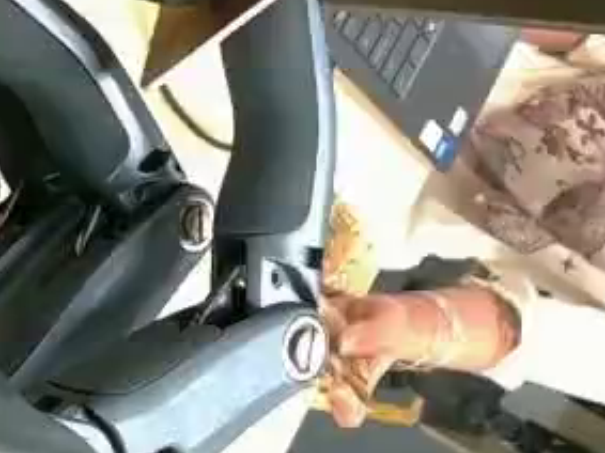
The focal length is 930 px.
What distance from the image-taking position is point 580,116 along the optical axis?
3.148 feet

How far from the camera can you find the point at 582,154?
0.947 meters

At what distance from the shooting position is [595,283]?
2.958ft

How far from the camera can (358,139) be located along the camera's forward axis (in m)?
0.600

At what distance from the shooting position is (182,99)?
45.9 cm

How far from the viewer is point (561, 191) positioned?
95.0cm

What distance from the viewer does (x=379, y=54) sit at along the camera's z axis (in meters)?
0.552

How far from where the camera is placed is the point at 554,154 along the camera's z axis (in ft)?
3.161

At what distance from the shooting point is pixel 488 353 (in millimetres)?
807
